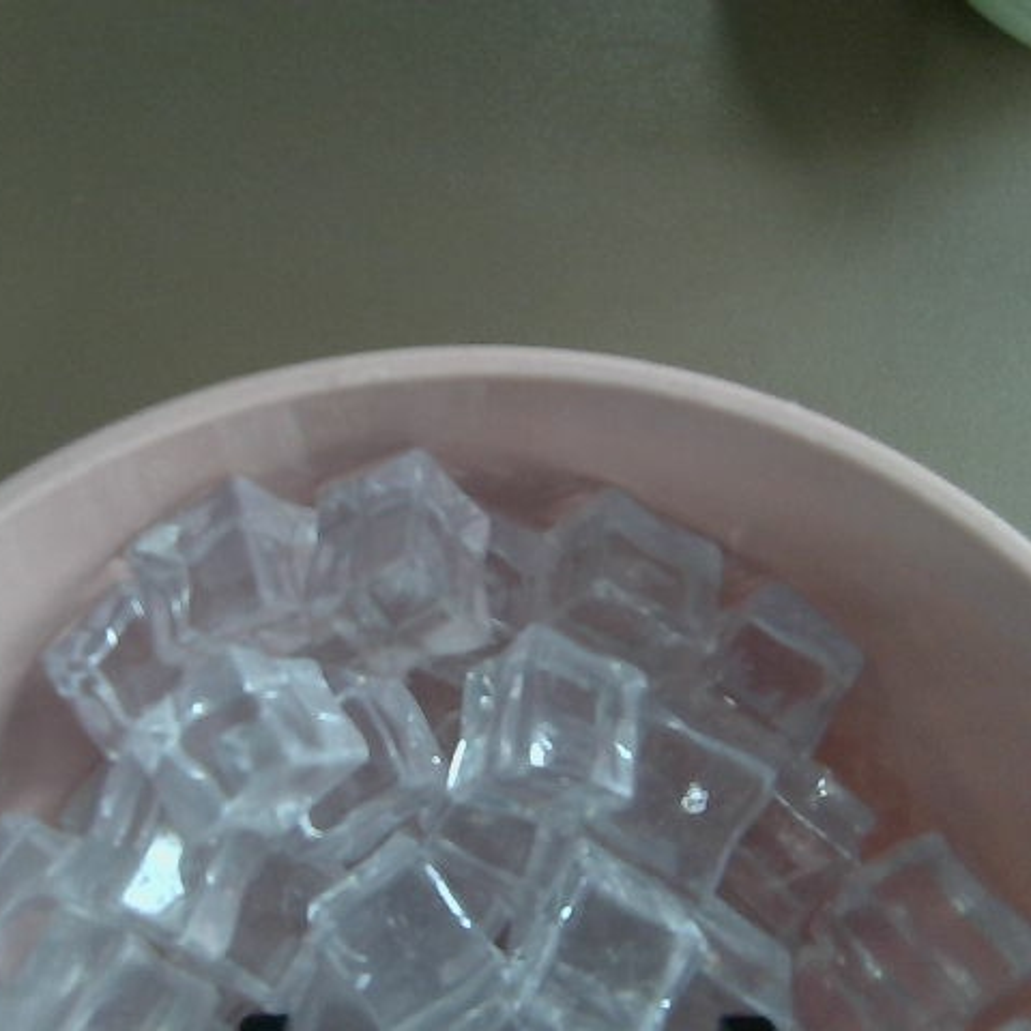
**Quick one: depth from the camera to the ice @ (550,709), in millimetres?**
around 151 millimetres

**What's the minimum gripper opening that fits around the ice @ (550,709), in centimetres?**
around 2.7 centimetres

